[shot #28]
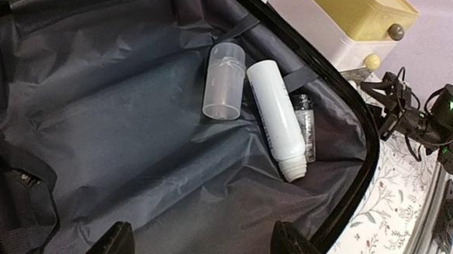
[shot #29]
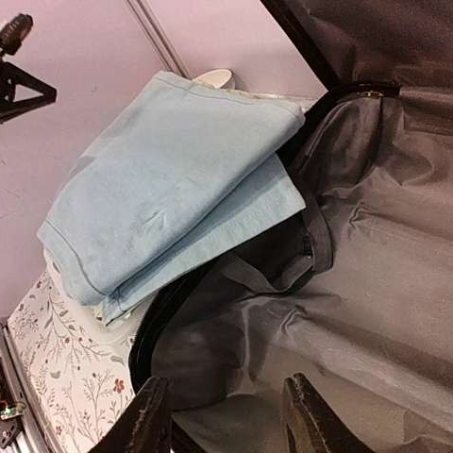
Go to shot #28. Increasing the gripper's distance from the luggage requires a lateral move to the right.
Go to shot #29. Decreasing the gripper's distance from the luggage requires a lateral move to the right.
